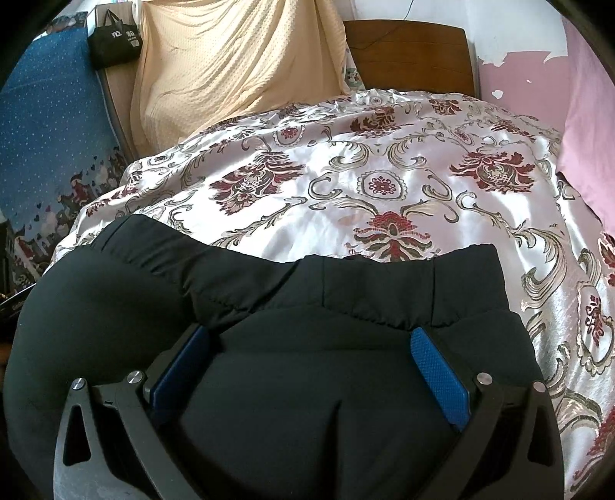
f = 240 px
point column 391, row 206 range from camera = 23.5 cm.
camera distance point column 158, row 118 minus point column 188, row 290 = 66.9 cm.
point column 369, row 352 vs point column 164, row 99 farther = Point column 164, row 99.
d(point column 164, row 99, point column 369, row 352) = 127.9 cm.
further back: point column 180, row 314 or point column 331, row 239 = Point column 331, row 239.
